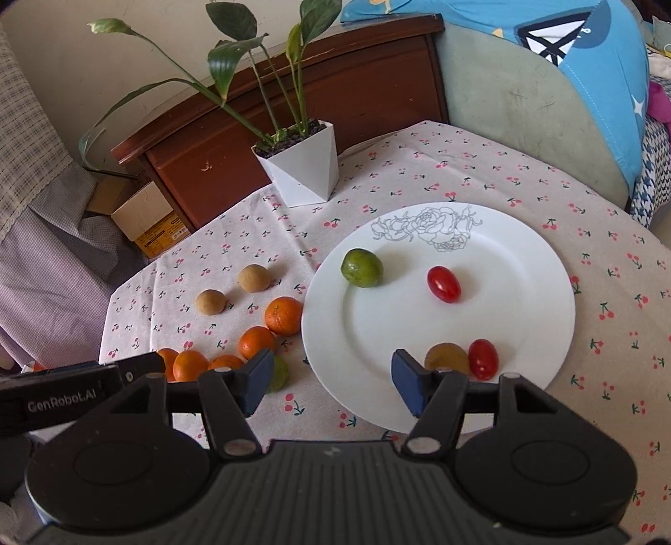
First claim: the red cherry tomato near (x=483, y=358) is not nearer the camera than the brown round fruit near (x=210, y=303). Second claim: the brown round fruit near (x=210, y=303) is not nearer the camera than the red cherry tomato near (x=483, y=358). Which is mistaken, the second claim or the first claim? The first claim.
Would sliding the red cherry tomato near (x=483, y=358) leftward in the image start closing the horizontal gap to the brown round fruit near (x=210, y=303)? Yes.
If the brown round fruit near (x=210, y=303) were knocked straight sideways toward the closer of the photo's left and right edges, which edge would it head for, left or right? Left.
In the camera image, which way does the gripper travel when it goes straight from the green fruit near (x=362, y=269) over to the red cherry tomato near (x=483, y=358): left or right? Right.
